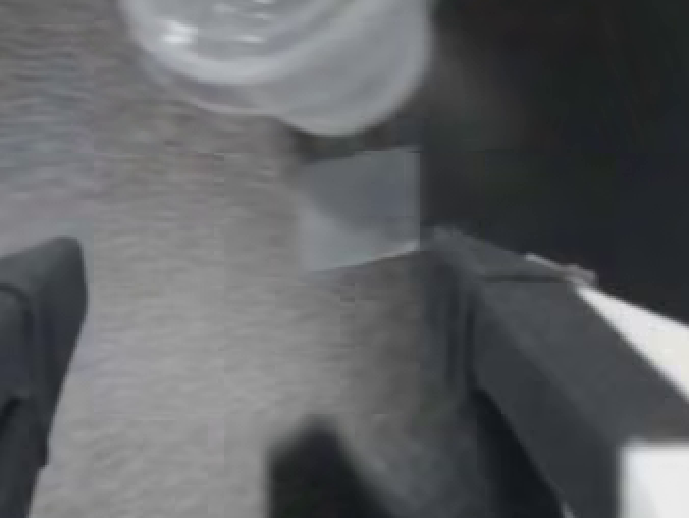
1. Please tell me the depth of the point at <602, 227> as seen from the camera.
about 170 millimeters
2. The point at <257, 194> — depth?
about 189 millimeters
3. Tell me if the point at <304, 143> is nearer to the camera than 110 millimeters.
no
4. Which is closest to the camera between the point at <15, 188> and the point at <225, 423>?
the point at <225, 423>
5. Estimate how far from the lens the point at <494, 37> is.
about 187 millimeters
6. depth from camera for the point at <345, 180>
about 185 millimeters
7. Find the real distance, not the image one, between the point at <494, 37> and the point at <304, 143>.
about 31 millimeters
